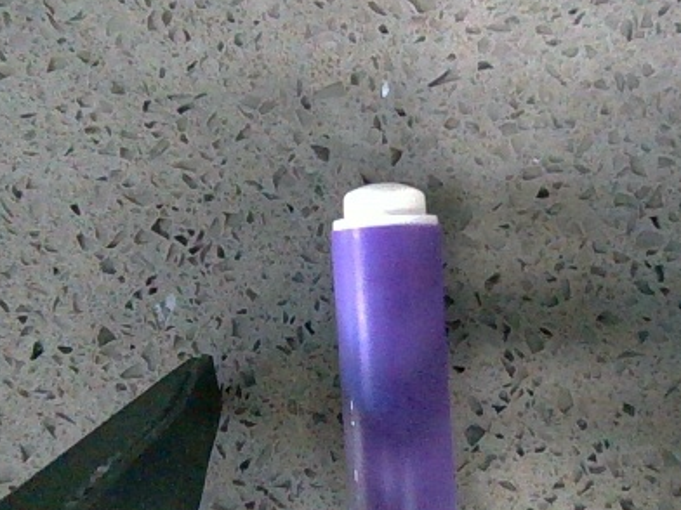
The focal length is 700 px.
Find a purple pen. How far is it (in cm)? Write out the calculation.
Pixel: (388, 273)
Opposite edges: (345, 419), (449, 413)
Size in the image = sqrt((449 - 345)^2 + (419 - 413)^2) = 104 px
True size ≈ 1.4 cm
Depth = focal length * true size / size in the image = 700 * 1.4 / 104 = 9.4 cm
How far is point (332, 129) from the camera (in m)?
0.105
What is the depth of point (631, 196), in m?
0.104
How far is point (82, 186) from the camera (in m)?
0.106
